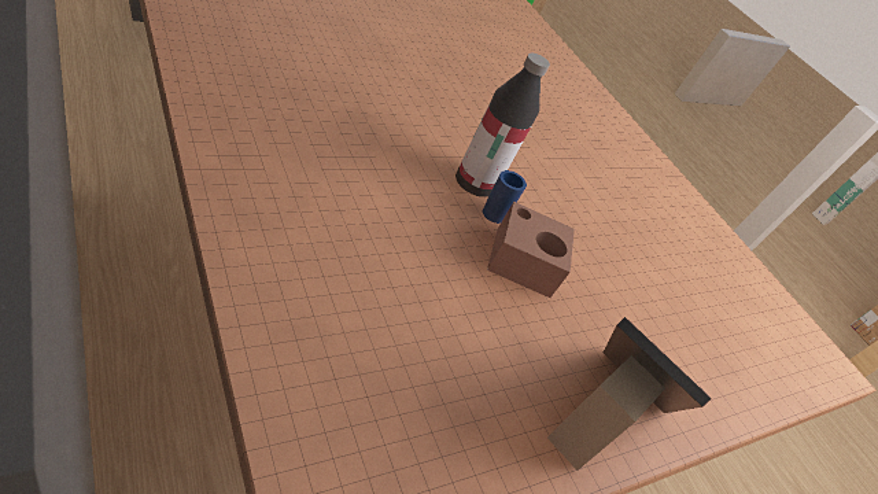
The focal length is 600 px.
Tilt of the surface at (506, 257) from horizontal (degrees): 90
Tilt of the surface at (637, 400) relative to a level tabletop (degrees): 0
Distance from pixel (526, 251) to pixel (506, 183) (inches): 5
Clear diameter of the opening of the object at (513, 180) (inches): 1
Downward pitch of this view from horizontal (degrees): 42
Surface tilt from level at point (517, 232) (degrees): 0
